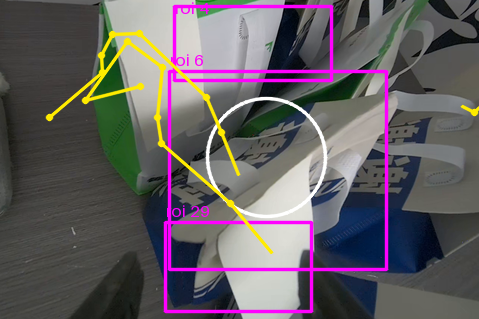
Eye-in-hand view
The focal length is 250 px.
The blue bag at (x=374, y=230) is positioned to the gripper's right.
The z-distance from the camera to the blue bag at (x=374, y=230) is 12 inches.
